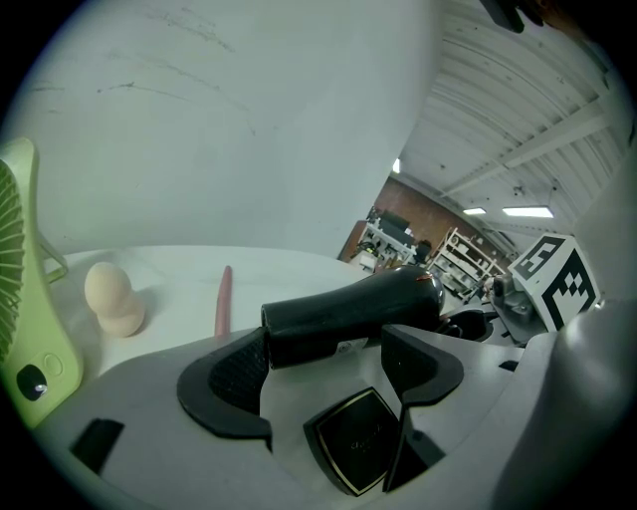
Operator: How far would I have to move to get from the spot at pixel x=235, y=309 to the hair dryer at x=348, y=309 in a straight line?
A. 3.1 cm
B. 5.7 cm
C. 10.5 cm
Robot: C
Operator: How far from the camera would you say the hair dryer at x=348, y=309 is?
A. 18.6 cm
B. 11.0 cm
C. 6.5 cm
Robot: B
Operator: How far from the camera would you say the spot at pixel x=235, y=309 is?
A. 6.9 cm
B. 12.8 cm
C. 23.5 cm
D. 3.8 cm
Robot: B
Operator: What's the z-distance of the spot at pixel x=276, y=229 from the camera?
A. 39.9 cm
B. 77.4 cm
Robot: A
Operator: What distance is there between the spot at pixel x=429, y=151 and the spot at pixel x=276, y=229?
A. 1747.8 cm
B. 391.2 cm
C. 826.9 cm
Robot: B
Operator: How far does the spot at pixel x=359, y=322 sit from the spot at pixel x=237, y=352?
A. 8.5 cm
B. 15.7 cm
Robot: A
